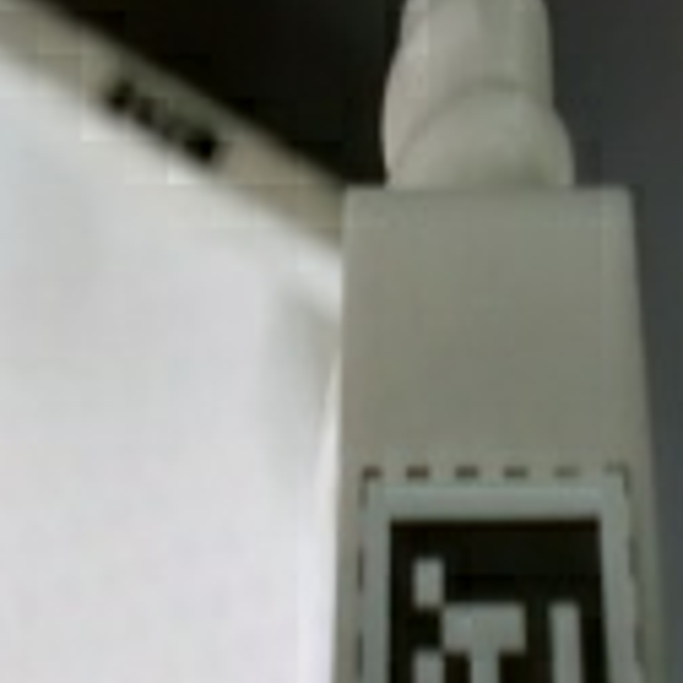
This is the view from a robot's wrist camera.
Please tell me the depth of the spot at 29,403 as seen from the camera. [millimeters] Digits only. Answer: 201
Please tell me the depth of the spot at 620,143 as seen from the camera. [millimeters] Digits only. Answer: 184
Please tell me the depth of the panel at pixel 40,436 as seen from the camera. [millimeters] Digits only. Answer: 202
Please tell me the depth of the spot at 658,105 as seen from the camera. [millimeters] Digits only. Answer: 182
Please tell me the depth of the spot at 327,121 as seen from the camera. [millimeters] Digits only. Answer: 188
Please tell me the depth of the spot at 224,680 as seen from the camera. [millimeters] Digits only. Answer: 211
